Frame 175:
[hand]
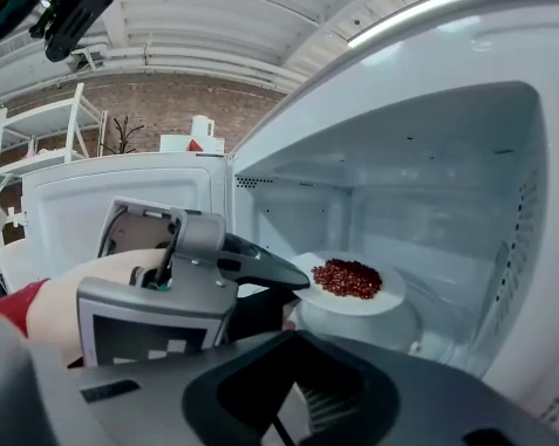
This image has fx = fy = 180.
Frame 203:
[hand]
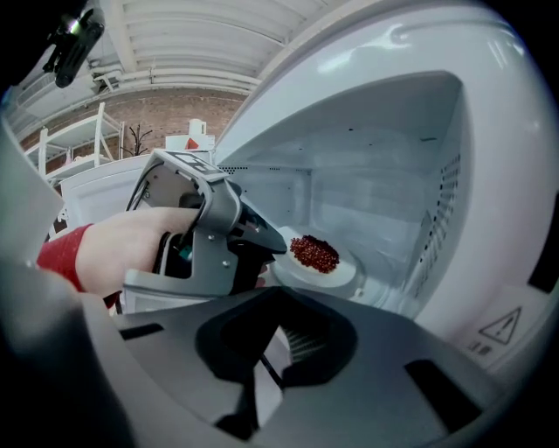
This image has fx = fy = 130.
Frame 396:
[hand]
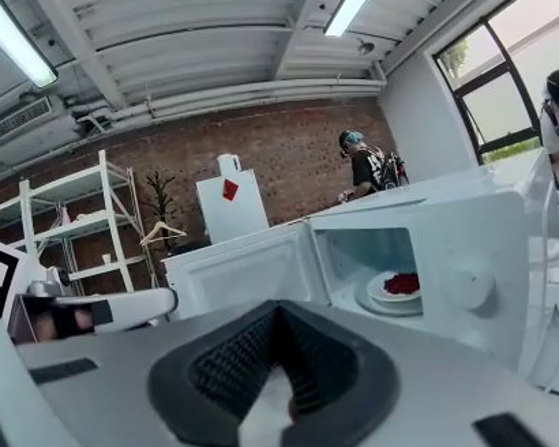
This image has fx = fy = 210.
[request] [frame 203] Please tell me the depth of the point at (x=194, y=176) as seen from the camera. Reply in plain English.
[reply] About 0.09 m from the camera.
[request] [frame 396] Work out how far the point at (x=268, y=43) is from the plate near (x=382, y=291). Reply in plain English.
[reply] 2.31 m or so.
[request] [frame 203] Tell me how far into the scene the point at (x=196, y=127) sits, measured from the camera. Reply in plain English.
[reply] About 1.03 m from the camera.
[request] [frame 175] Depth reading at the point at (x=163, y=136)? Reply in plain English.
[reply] Depth: 1.11 m.
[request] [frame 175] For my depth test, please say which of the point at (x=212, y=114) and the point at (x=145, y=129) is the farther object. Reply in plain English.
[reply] The point at (x=212, y=114) is more distant.
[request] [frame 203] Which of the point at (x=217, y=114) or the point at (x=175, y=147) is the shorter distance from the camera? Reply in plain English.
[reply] The point at (x=175, y=147) is the nearer one.
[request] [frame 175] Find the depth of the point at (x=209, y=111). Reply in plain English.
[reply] It's 1.71 m away.
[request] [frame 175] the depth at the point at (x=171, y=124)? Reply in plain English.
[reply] The camera is 1.57 m from the point at (x=171, y=124).
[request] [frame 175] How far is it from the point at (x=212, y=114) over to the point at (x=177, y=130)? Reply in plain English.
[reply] I get 0.40 m.
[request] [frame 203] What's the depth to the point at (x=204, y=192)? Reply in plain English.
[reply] I'd say 0.09 m.
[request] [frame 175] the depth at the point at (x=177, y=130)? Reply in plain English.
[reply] I'd estimate 1.60 m.
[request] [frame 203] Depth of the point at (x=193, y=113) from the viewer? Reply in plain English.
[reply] Approximately 1.26 m.
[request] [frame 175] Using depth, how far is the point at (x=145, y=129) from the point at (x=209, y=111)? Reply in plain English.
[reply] Close to 0.67 m.
